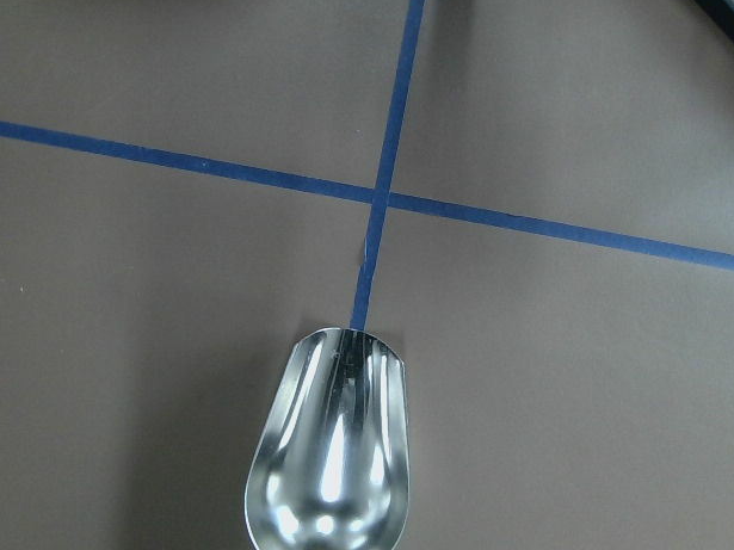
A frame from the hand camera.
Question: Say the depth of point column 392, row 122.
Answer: 36.7 centimetres

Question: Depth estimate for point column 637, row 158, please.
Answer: 37.3 centimetres

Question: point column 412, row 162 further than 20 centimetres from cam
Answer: Yes

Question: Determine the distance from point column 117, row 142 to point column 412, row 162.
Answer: 19.4 centimetres

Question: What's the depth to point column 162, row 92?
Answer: 36.1 centimetres

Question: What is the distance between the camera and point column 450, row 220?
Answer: 36.8 centimetres

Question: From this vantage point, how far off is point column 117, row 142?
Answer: 36.0 centimetres

